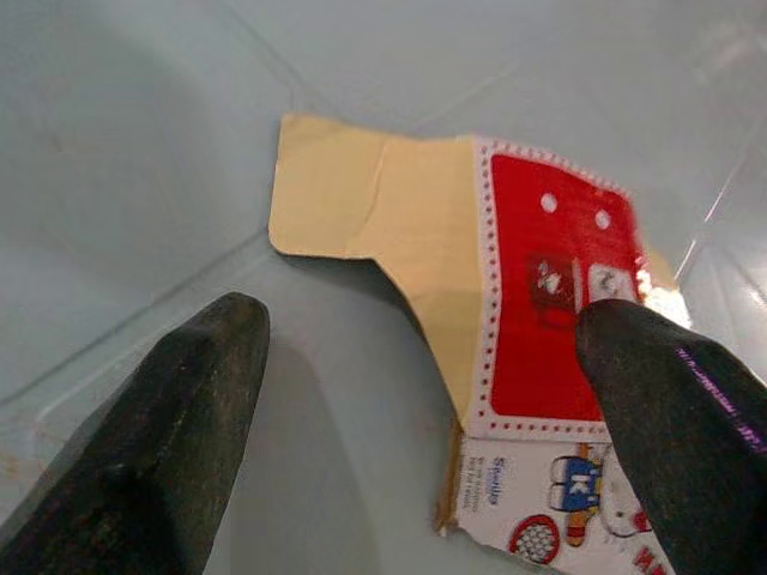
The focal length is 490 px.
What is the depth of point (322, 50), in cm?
14.1
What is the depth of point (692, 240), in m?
0.200
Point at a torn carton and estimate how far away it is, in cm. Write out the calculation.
Location: (503, 310)
Edges: (462, 527), (485, 139)
Size in the image = sqrt((485 - 462)^2 + (527 - 139)^2) = 389 px
Real size: about 10.0 cm
Depth = focal length * real size / size in the image = 490 * 10.0 / 389 = 12.6 cm
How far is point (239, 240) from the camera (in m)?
0.114
